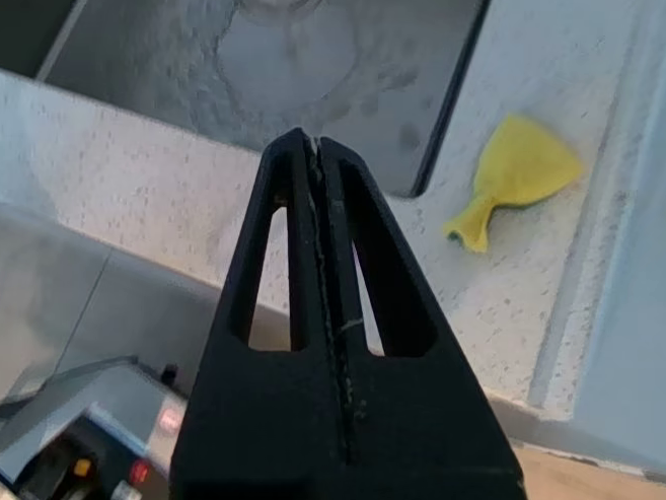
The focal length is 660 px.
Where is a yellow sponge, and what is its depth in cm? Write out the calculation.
Pixel: (513, 177)
Endpoints: (473, 252), (552, 131)
Apparent size = √((552 - 473)² + (252 - 131)²) = 145 px
Physical size ≈ 10.4 cm
Depth = focal length · physical size / apparent size = 660 · 10.4 / 145 = 47.3 cm
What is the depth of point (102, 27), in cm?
79.8
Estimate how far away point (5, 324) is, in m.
1.348
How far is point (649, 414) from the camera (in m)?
0.389
